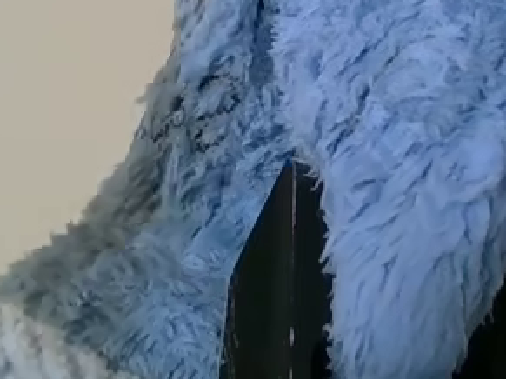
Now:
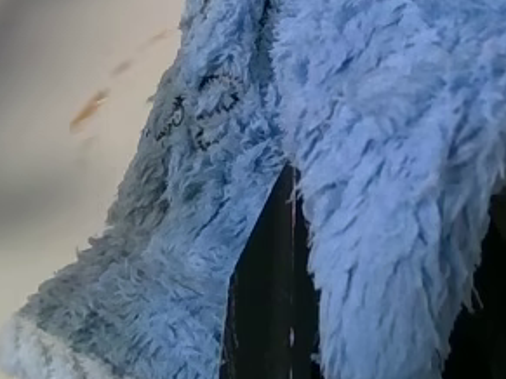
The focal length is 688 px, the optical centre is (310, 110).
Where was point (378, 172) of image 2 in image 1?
moved
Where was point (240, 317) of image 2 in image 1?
on the gripper
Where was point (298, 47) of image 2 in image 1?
moved
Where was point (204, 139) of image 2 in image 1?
moved
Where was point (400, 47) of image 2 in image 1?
moved
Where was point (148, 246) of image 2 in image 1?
moved
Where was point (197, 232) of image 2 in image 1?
moved
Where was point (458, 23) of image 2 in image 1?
moved
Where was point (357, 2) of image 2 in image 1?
moved
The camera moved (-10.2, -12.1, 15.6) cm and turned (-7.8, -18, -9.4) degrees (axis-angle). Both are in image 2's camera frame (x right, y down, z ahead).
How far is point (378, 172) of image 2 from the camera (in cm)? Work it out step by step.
In image 1: it moved, so can't triangulate
Depth by eye: about 7.3 cm
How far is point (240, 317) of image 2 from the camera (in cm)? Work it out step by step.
In image 1: it moves with the camera, so can't triangulate
Depth by eye: about 8.3 cm
